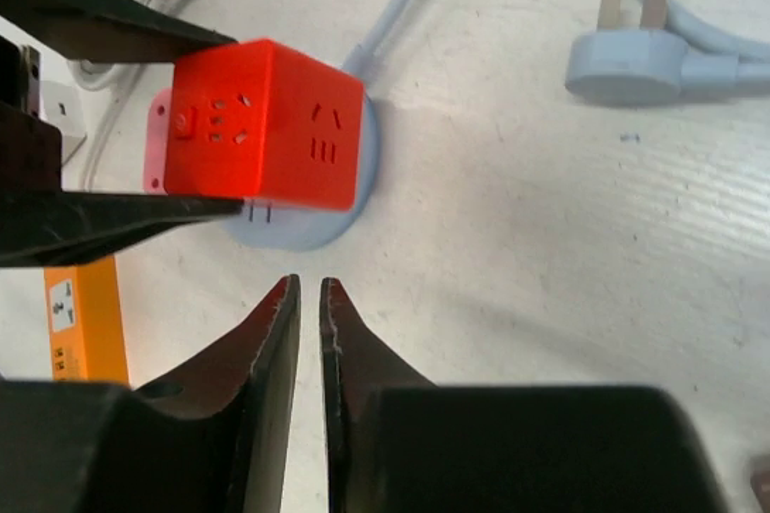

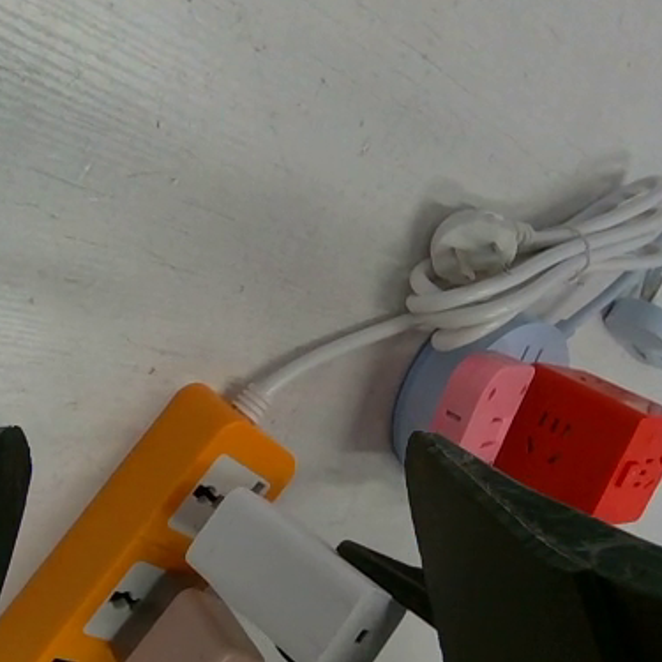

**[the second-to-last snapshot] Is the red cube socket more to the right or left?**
left

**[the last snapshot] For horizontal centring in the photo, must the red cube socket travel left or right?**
left

